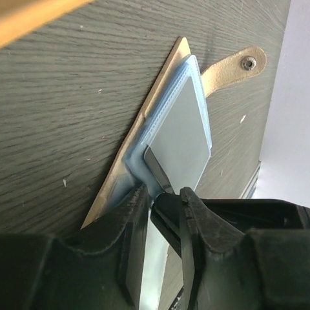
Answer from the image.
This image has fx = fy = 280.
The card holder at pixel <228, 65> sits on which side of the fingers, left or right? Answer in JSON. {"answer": "right"}
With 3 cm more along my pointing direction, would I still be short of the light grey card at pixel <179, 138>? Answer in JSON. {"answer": true}
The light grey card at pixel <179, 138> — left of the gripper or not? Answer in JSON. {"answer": false}
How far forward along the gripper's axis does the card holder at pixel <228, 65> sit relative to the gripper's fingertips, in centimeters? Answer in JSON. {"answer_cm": 10.1}
